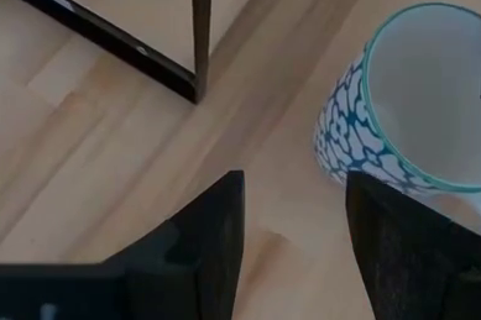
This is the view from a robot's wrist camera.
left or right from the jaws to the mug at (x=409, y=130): right
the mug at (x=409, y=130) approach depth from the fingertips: 3.4 in
